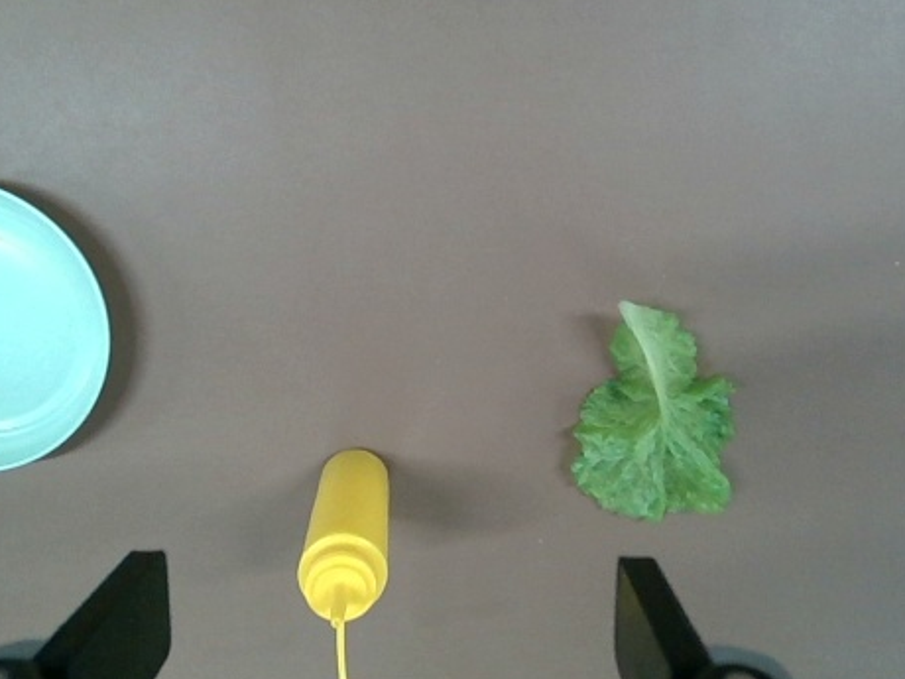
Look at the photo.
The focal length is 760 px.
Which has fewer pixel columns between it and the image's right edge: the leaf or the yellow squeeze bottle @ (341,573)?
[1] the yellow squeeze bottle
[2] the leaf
[2] the leaf
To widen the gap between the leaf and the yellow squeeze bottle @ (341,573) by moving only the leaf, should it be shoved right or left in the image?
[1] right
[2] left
[1] right
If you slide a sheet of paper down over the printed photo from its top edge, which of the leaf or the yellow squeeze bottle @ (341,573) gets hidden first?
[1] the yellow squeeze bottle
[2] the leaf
[2] the leaf
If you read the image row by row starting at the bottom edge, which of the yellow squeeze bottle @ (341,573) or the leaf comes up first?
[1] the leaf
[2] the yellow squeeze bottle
[2] the yellow squeeze bottle
